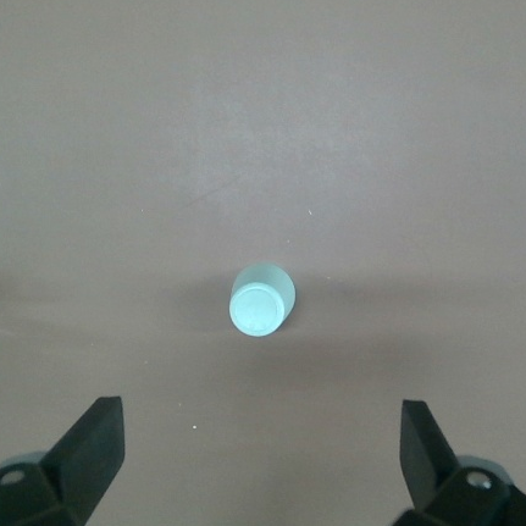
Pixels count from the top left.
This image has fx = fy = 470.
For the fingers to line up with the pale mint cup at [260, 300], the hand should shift 25 millimetres to the left.
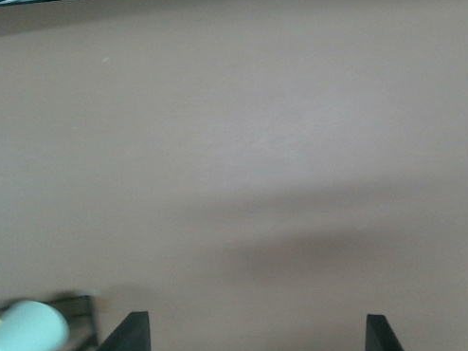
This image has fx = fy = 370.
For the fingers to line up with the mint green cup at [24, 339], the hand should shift 300 millimetres to the left.
